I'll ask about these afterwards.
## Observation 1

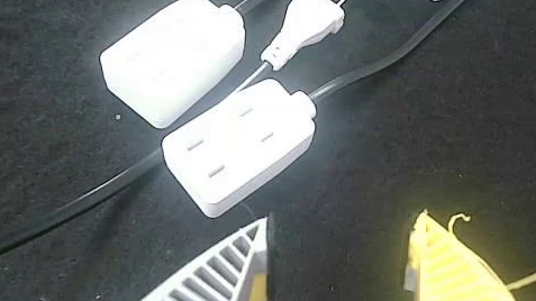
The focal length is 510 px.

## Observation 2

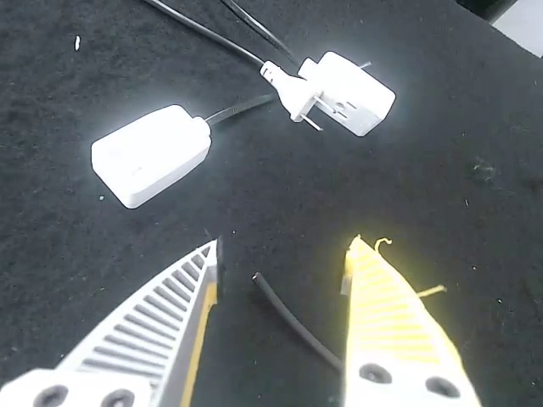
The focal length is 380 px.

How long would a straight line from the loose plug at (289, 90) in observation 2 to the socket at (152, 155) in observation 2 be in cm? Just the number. 9.0
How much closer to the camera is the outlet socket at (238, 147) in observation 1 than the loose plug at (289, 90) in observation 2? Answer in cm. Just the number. 4.4
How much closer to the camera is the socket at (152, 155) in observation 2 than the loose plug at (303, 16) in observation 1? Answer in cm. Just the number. 3.8
